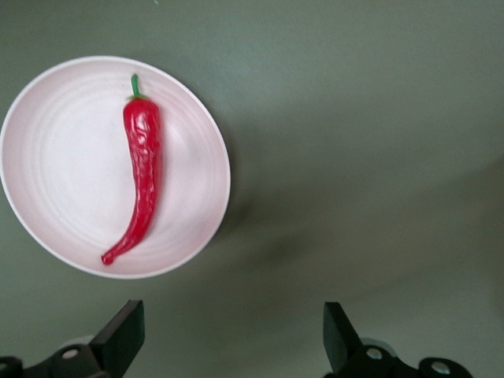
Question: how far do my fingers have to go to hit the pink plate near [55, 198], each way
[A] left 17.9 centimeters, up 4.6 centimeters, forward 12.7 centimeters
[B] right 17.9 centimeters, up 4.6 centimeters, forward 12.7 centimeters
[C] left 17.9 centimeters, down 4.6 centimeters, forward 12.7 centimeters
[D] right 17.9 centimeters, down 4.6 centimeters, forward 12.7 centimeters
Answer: A

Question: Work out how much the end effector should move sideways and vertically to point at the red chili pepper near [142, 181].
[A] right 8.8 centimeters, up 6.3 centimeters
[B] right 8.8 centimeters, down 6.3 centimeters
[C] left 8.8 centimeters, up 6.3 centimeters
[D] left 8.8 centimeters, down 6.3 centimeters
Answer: C

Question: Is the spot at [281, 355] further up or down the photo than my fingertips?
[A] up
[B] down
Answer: B

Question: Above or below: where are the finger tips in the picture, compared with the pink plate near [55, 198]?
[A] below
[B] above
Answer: A

